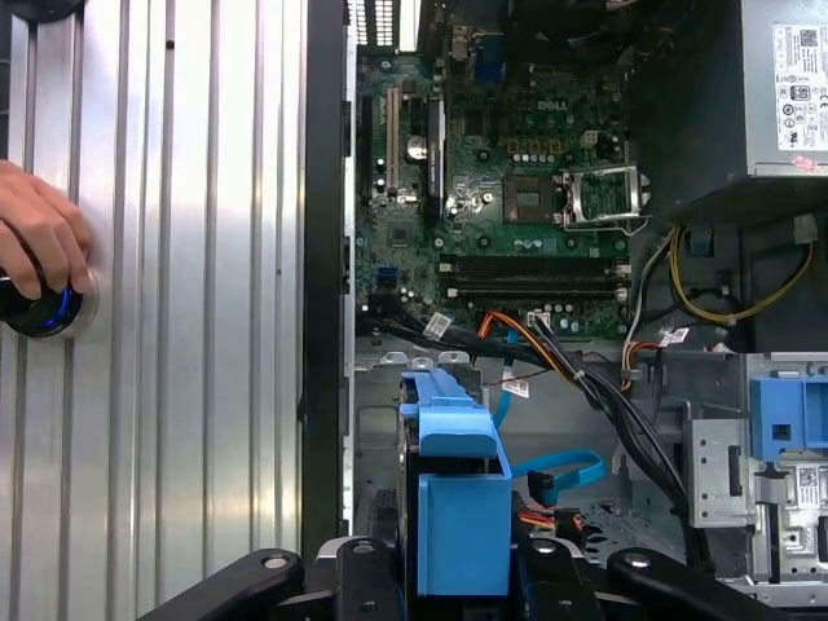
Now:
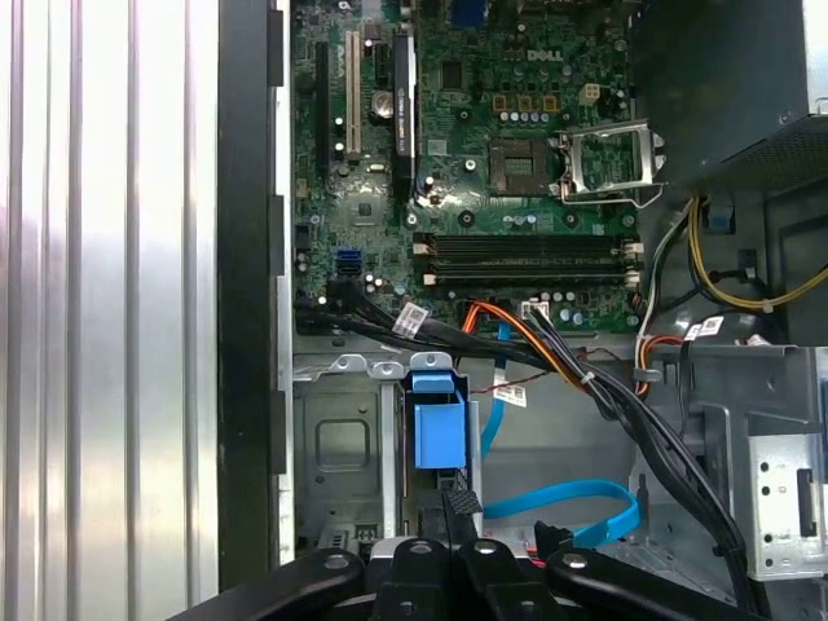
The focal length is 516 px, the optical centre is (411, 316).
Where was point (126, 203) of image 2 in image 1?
[205, 225]
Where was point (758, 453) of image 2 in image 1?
[699, 432]
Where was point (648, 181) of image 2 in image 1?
[636, 214]
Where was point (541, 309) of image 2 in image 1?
[543, 319]
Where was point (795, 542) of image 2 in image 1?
[725, 500]
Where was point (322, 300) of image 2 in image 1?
[365, 308]
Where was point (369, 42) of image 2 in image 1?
[406, 96]
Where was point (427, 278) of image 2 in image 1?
[451, 292]
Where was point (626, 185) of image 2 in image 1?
[618, 216]
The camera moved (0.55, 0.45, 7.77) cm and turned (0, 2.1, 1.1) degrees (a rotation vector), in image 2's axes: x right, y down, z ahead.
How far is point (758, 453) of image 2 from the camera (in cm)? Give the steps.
Match in image 1: (699, 432)
Lens distortion: small
Without the rotation = (699, 432) rotated by (0, -2.1, -1.1) degrees = (677, 424)
Disparity in x = 677 - 758 = -81 px
Pixels from centre = 677 - 411 = 266 px
Depth = (focal length * move right - pixels from centre * move ahead) / disparity = (516 * 0.55 - 266 * 7.77) / (-81) = (283.8 - 2066.82) / (-81) = -1783.02 / (-81) = 22.0 cm
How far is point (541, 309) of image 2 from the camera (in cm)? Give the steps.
Match in image 1: (543, 319)
Lens distortion: small
Without the rotation = (543, 319) rotated by (0, -2.1, -1.1) degrees = (523, 317)
Disparity in x = 523 - 541 = -18 px
Pixels from centre = 523 - 411 = 112 px
Depth = (focal length * move right - pixels from centre * move ahead) / disparity = (516 * 0.55 - 112 * 7.77) / (-18) = (283.8 - 870.24) / (-18) = -586.44 / (-18) = 32.6 cm
